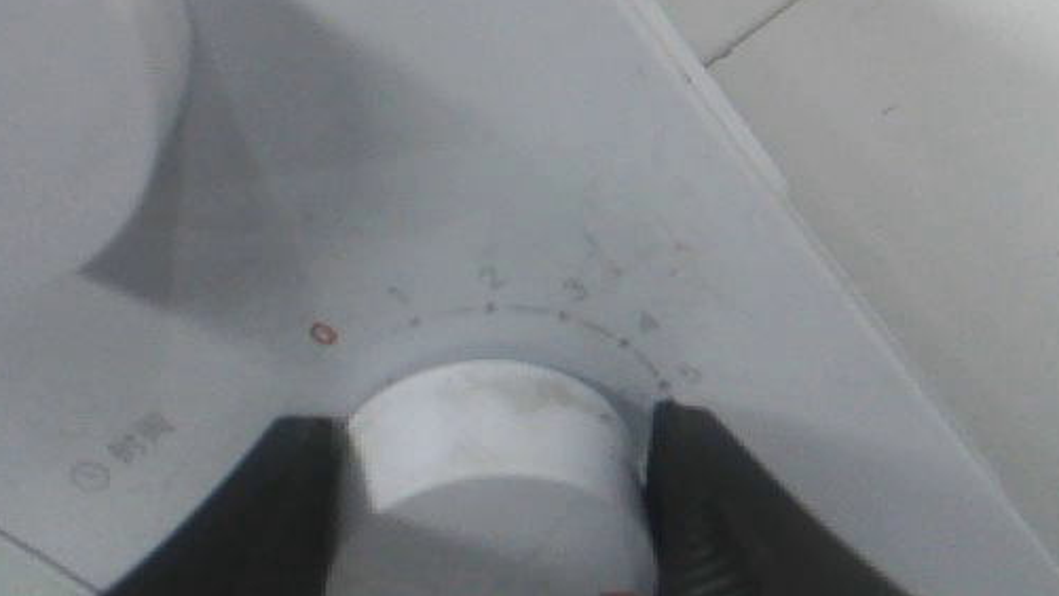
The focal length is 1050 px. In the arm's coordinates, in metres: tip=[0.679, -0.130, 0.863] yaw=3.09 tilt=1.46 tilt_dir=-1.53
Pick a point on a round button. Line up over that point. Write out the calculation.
Round button: at (1, 32)
Going straight down, the gripper lands at: (483, 492)
Offset right in the image: about 0.006 m (as if seen from straight overhead; perspective puts the point's pixel left of the landing spot)
Offset up in the image: about -0.011 m (as if seen from straight overhead; perspective puts the point's pixel above the landing spot)
Image right, in the arm's axes = (cos(yaw), sin(yaw)) = (cos(3.09), sin(3.09)) = (-0.999, 0.052)
Image up, in the arm's axes = (-sin(yaw), cos(yaw)) = (-0.052, -0.999)
Move = offset right * image right + offset up * image up = 0.006 * (-0.999, 0.052) + (-0.011) * (-0.052, -0.999) = (-0.005, 0.011) m
Target = tip + move = (0.679, -0.130) + (-0.005, 0.011) = (0.674, -0.119) m
Distance to move = sqrt((-0.005)^2 + 0.011^2) = 0.012 m
Lined up before the move (within 0.02 m)? 0.012 < 0.02, so yes
